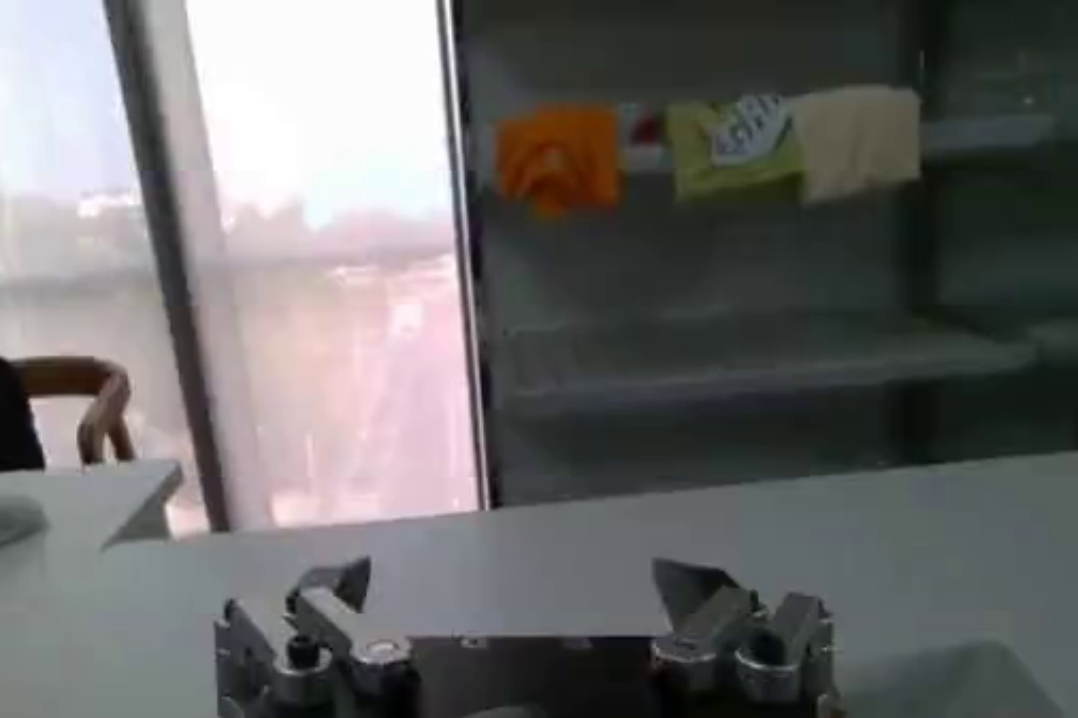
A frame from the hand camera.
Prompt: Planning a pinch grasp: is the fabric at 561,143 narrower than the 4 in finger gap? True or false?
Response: False

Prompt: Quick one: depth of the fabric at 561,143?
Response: 40.5 in

